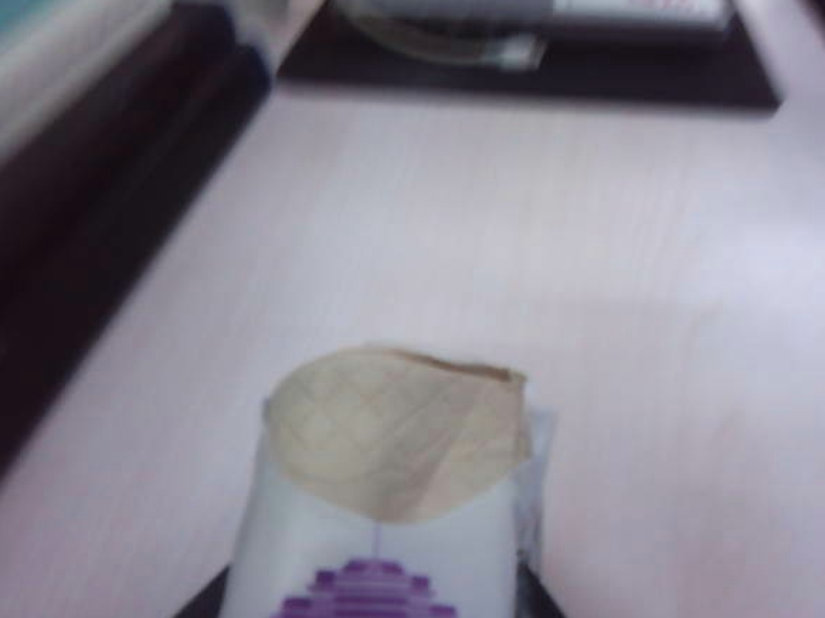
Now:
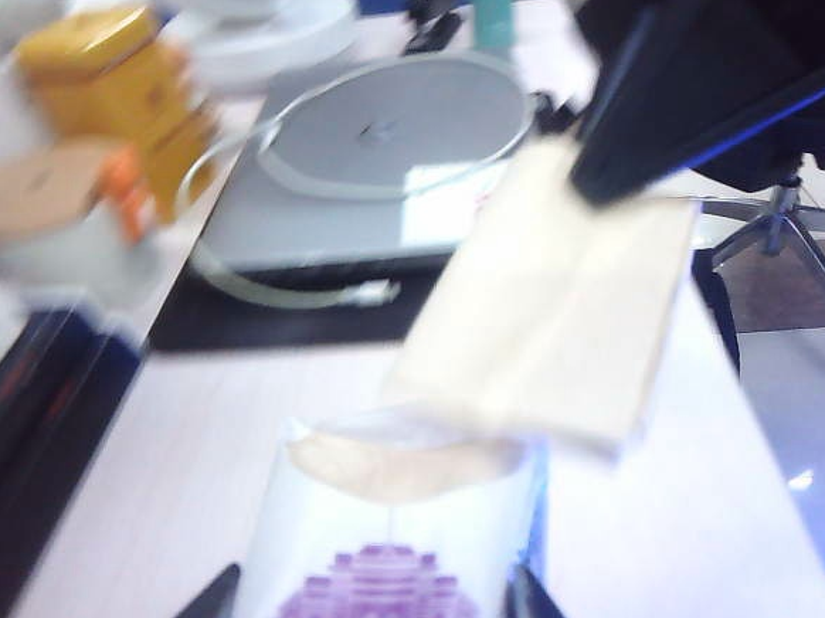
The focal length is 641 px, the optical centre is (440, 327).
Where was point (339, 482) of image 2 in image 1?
moved
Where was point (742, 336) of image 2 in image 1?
hidden
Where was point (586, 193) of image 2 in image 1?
out of view
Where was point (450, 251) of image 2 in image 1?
[606, 21]
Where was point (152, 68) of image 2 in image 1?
out of view
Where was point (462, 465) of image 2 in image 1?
moved
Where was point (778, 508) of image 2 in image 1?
out of view
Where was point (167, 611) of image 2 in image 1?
[314, 274]
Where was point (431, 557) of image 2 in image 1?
moved
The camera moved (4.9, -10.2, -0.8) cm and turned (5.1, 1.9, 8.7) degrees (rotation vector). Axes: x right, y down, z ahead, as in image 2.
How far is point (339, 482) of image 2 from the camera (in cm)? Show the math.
Match in image 1: it moved, so can't triangulate
Estimated depth ~ 9.8 cm
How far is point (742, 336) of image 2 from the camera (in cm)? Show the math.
Match in image 1: hidden, so can't triangulate
Estimated depth ~ 132.4 cm
